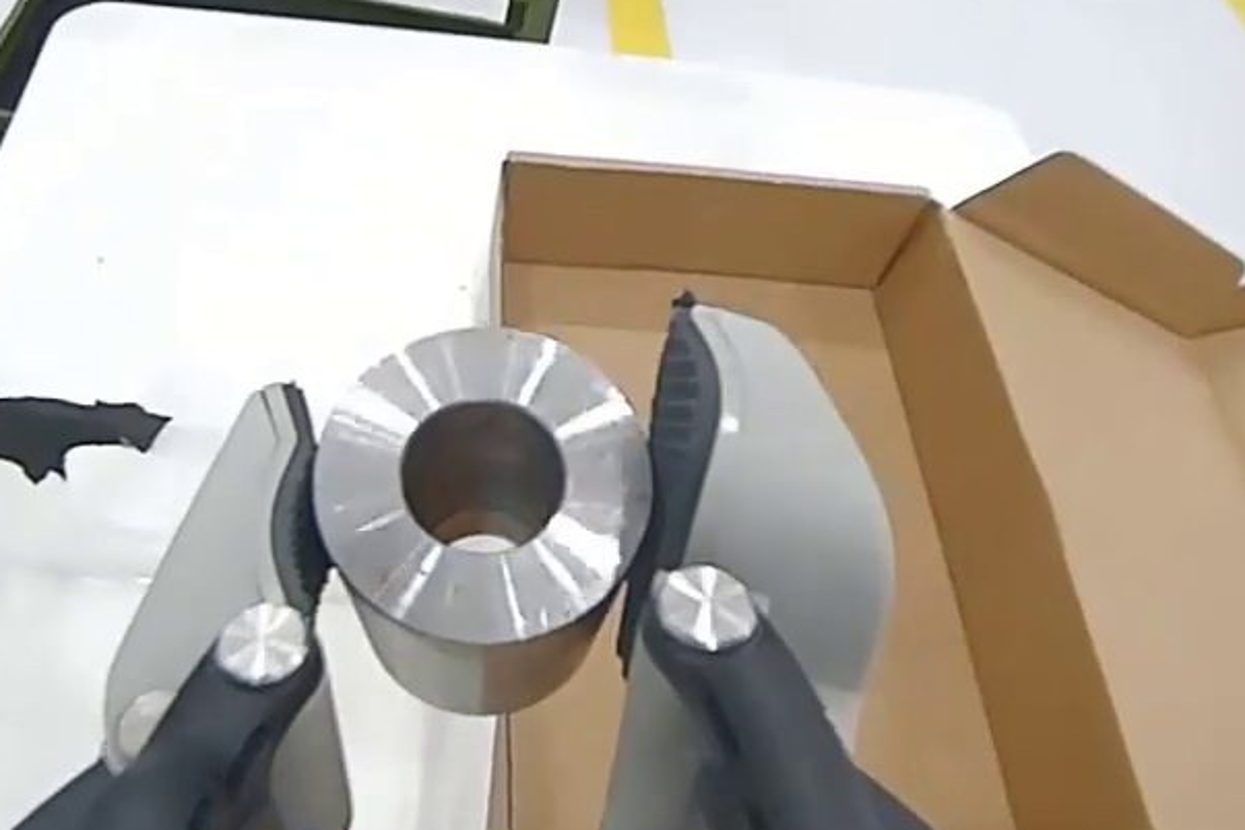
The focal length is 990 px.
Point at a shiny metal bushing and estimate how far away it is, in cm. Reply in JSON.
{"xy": [475, 593], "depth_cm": 10.6}
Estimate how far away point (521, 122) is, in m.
0.558
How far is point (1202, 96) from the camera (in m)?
1.735
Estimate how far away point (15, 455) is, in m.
0.320
